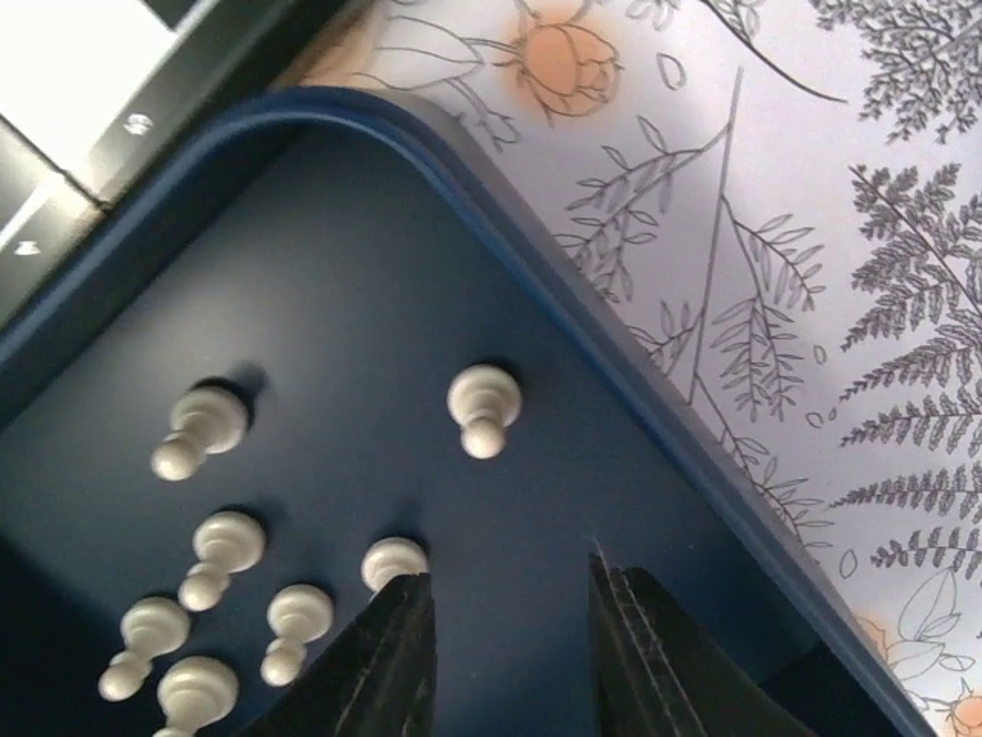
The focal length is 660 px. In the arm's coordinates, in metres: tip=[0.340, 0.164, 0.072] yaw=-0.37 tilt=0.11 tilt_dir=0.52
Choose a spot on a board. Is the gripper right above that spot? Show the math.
Board: pixel (13, 92)
Going straight down, the gripper lands at: (510, 426)
Error right in the image: about -0.084 m
Error up in the image: about 0.073 m
Image right, in the arm's axes = (cos(yaw), sin(yaw)) = (cos(-0.37), sin(-0.37)) = (0.932, -0.362)
Image up, in the arm's axes = (-sin(yaw), cos(yaw)) = (0.362, 0.932)
Move = error right * image right + error up * image up = -0.084 * (0.932, -0.362) + 0.073 * (0.362, 0.932) = (-0.052, 0.098) m
Goal = tip + move = (0.340, 0.164) + (-0.052, 0.098) = (0.288, 0.262) m
Length of the move = sqrt((-0.052)^2 + 0.098^2) = 0.111 m
Lined up (within 0.02 m)? 0.111 >= 0.02, so no
